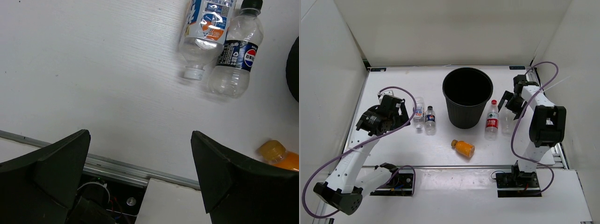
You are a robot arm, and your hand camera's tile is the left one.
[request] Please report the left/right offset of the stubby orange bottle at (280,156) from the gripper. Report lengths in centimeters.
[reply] Right: 25.0 cm
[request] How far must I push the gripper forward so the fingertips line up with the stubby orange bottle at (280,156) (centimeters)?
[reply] Roughly 6.9 cm
